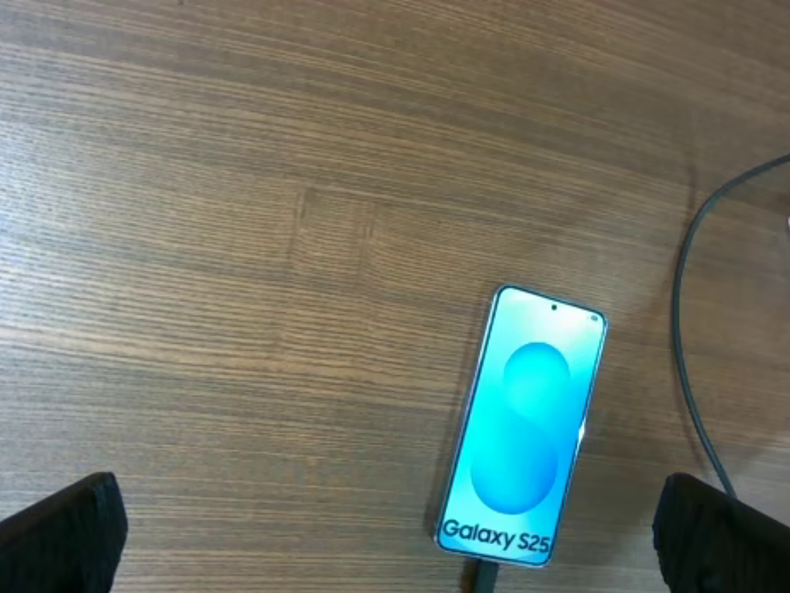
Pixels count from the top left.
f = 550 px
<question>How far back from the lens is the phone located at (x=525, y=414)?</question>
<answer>301 millimeters.</answer>
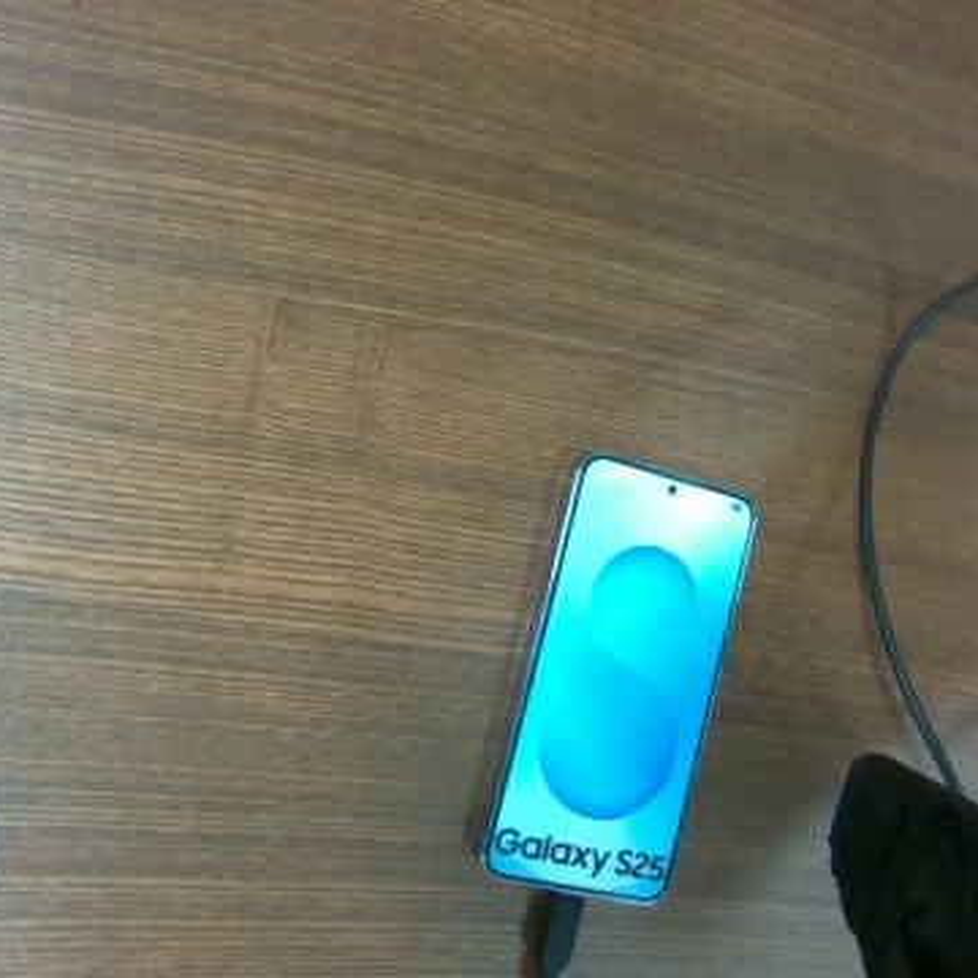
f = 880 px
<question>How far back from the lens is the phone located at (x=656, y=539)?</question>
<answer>304 millimeters.</answer>
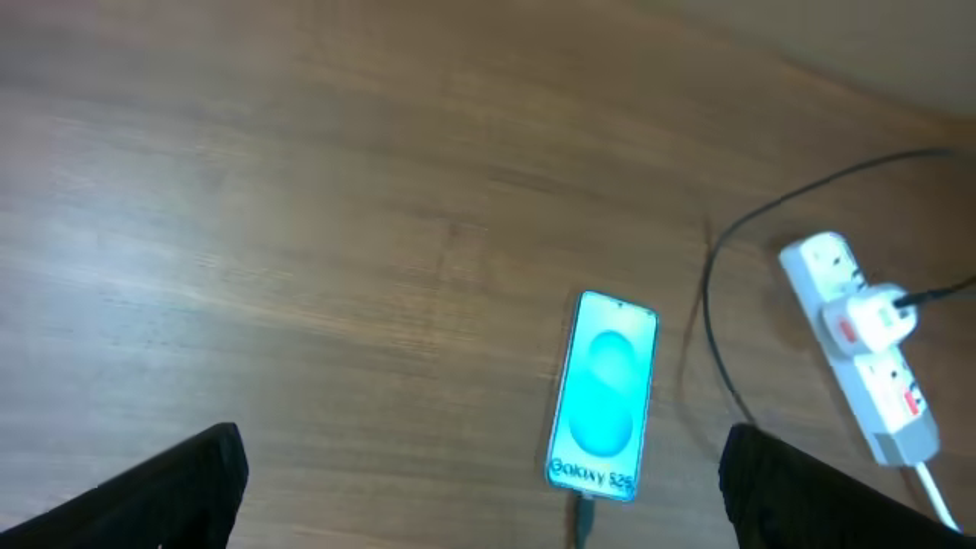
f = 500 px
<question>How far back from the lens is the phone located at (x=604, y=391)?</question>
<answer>371 millimeters.</answer>
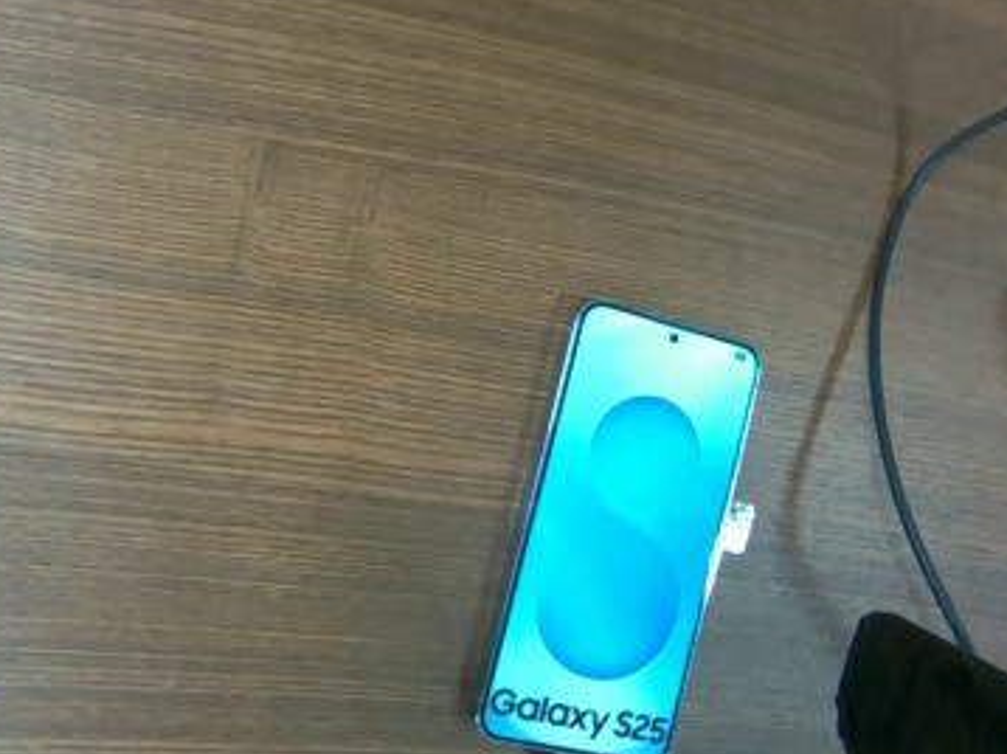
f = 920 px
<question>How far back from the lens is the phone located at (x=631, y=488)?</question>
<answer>302 millimeters.</answer>
